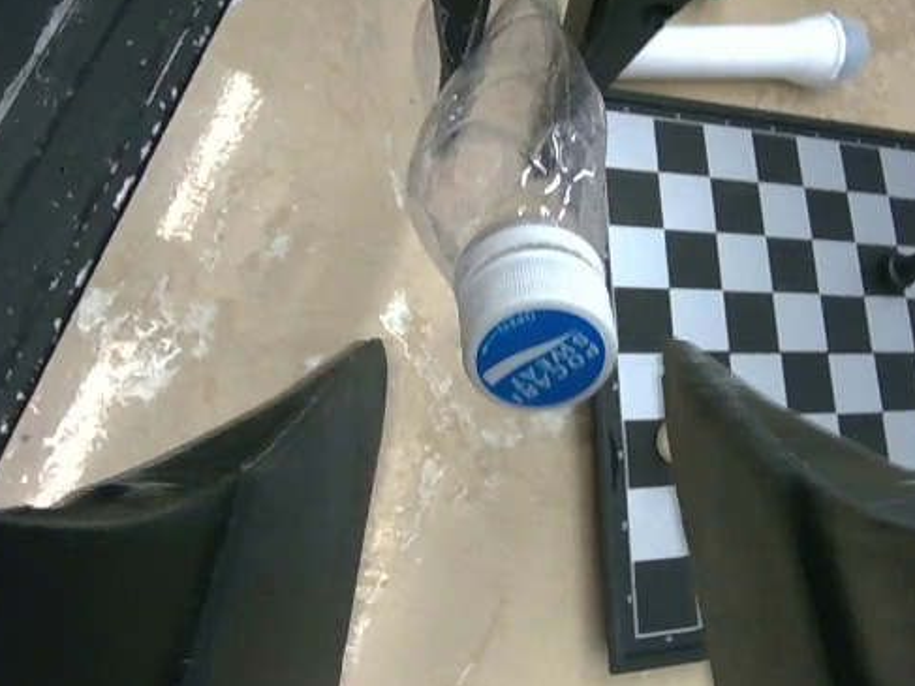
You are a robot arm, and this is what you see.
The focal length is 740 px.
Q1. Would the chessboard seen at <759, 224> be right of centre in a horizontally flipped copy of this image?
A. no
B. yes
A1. A

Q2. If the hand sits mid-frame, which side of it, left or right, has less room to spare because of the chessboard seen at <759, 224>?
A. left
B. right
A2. B

